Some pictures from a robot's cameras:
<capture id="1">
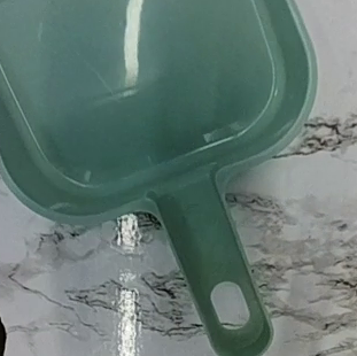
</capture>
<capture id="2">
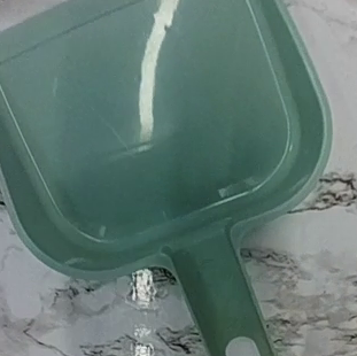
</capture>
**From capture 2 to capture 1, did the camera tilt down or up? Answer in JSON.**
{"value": "down"}

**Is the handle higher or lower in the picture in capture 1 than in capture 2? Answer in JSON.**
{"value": "higher"}

